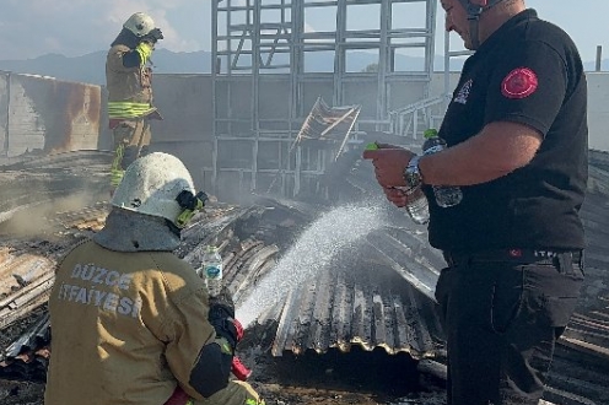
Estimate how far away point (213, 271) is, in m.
2.79
